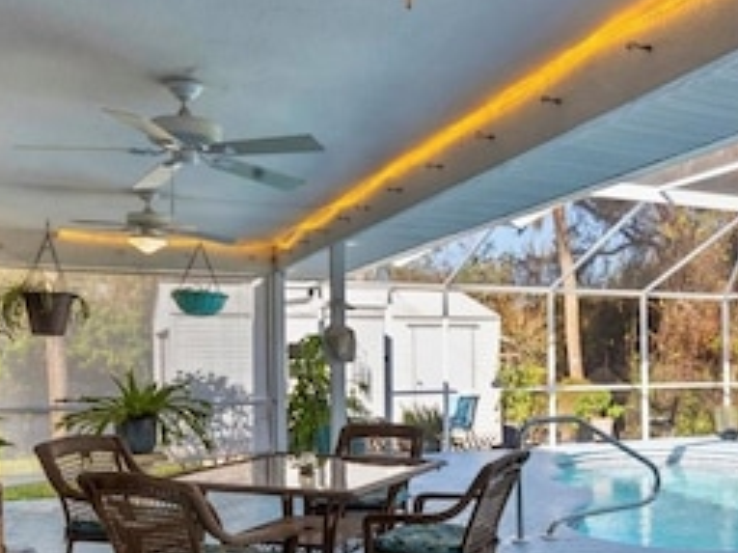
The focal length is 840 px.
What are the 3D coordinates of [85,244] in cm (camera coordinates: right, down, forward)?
(-285, -27, 921)

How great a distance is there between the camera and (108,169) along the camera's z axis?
612 cm

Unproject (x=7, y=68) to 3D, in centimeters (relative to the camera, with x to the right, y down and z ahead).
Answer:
(-156, -89, 409)

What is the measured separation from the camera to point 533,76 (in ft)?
13.1

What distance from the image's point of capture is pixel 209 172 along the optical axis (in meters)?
6.01

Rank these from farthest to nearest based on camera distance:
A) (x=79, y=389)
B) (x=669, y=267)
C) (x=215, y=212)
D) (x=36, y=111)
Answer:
(x=669, y=267)
(x=79, y=389)
(x=215, y=212)
(x=36, y=111)

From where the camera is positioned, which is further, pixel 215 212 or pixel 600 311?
pixel 600 311

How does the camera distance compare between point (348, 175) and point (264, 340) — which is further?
point (264, 340)

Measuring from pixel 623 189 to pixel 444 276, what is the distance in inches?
168

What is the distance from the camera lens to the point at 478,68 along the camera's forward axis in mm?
3910

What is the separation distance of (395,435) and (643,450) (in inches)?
244

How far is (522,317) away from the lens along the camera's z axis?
43.4ft

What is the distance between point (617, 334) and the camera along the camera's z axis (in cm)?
1247

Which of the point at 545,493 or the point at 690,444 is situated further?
the point at 690,444

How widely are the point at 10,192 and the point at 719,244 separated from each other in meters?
9.42

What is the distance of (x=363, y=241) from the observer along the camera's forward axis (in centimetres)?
788

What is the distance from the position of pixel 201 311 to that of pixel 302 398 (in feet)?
14.4

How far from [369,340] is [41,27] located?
8661 millimetres

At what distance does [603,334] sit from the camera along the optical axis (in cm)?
1263

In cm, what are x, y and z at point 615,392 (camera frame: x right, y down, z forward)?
(358, 168, 1159)

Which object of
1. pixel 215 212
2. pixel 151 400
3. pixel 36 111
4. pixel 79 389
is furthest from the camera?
pixel 79 389

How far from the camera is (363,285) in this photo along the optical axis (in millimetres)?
11909

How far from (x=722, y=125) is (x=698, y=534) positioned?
3.98m
